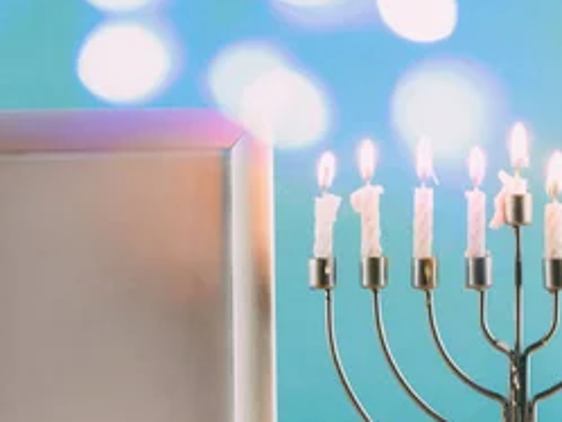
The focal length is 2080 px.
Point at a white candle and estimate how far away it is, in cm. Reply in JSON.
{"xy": [423, 199], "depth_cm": 87.0}
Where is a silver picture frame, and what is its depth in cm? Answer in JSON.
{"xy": [77, 373], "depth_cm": 84.5}
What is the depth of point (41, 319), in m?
0.848
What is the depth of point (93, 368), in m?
0.845
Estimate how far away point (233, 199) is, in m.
0.846
